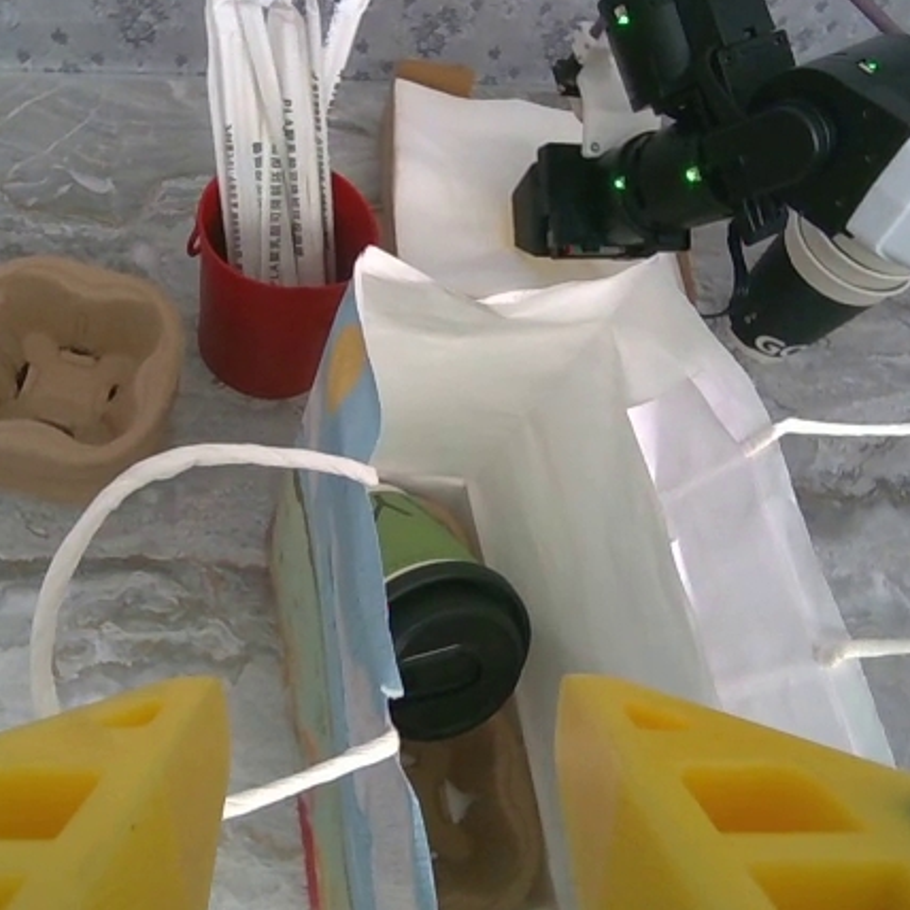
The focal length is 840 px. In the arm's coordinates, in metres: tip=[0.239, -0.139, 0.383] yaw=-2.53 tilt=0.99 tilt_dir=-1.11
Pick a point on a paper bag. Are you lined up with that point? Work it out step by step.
Paper bag: pixel (585, 411)
Where the gripper would land, going straight down: (227, 853)
Offset right in the picture ≈ 0.118 m
Offset up in the picture ≈ 0.151 m
Picture right, in the arm's axes = (cos(yaw), sin(yaw)) = (cos(-2.53), sin(-2.53)) = (-0.819, -0.574)
Picture up, in the arm's axes = (-sin(yaw), cos(yaw)) = (0.574, -0.819)
Move = offset right × picture right + offset up × picture up = 0.118 × (-0.819, -0.574) + 0.151 × (0.574, -0.819) = (-0.010, -0.191) m
Target = tip + move = (0.239, -0.139) + (-0.010, -0.191) = (0.229, -0.330) m
Length of the move = √((-0.010)² + (-0.191)²) = 0.191 m
Lined up (within 0.02 m)? 0.191 ≥ 0.02, so no
